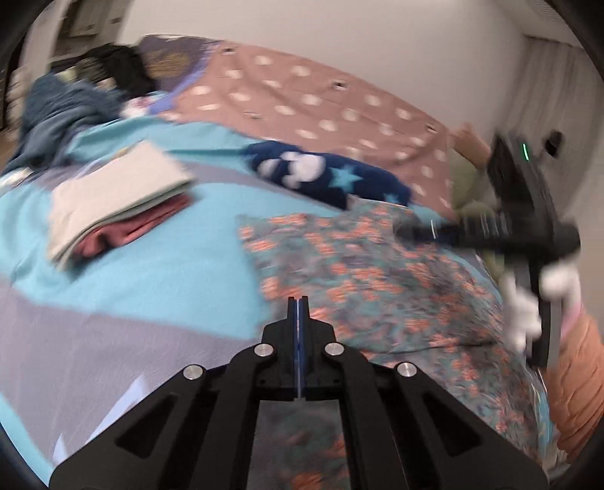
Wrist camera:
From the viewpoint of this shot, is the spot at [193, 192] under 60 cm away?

Yes.

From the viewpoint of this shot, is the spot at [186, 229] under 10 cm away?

No.

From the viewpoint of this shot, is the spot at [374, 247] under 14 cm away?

No.

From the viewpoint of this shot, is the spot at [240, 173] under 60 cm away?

Yes.

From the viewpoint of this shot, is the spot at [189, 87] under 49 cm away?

No.

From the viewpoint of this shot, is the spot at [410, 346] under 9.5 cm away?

No.

